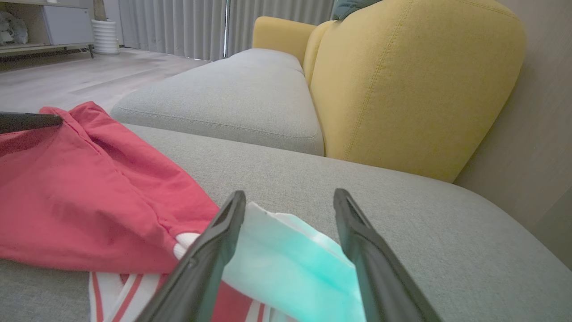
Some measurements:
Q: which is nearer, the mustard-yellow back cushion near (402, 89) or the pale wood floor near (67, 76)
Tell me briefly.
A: the mustard-yellow back cushion
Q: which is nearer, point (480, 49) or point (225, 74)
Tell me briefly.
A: point (480, 49)
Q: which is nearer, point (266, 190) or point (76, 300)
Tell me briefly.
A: point (76, 300)
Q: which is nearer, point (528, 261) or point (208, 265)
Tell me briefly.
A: point (208, 265)
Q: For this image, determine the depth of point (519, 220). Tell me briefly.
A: 375 millimeters from the camera.
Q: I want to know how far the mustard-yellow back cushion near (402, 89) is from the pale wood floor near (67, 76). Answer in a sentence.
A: I get 2431 millimeters.
